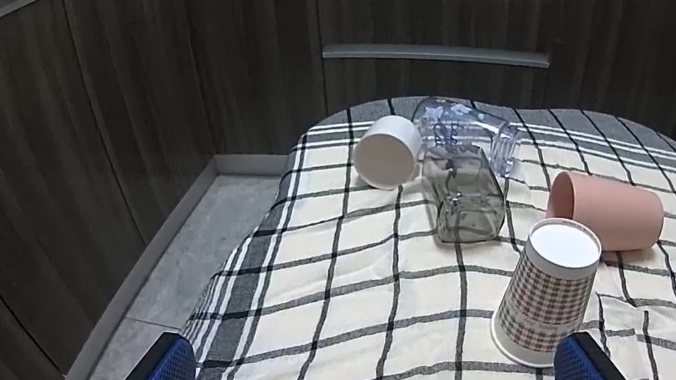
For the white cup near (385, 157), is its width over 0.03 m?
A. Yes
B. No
A
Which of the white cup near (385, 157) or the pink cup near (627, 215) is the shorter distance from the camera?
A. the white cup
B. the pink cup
B
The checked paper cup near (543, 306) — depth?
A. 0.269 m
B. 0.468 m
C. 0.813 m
A
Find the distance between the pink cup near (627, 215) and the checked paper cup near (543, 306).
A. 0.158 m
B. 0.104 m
A
